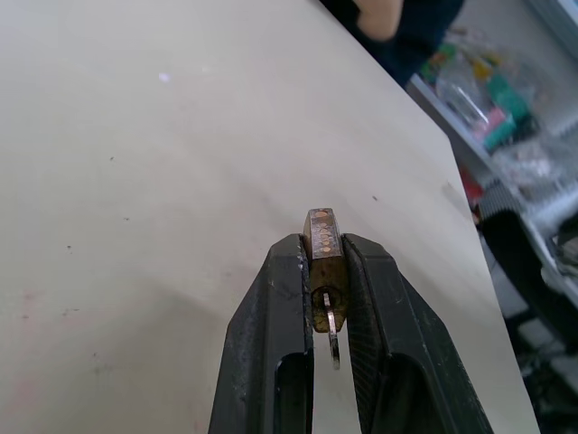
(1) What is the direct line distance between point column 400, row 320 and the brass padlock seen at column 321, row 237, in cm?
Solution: 3.6 cm.
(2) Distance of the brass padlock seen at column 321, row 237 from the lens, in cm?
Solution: 9.6 cm.
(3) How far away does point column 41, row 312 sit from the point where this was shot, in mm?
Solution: 82 mm.
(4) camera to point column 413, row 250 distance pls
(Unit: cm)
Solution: 24.2 cm.
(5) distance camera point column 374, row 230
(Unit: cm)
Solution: 22.1 cm.
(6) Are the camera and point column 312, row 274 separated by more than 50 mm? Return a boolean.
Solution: True
